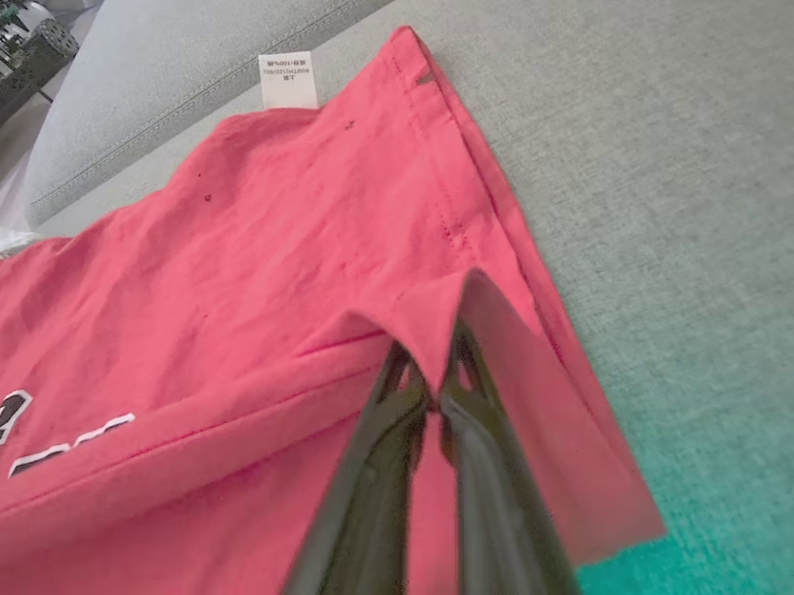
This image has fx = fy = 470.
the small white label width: 2.5 centimeters
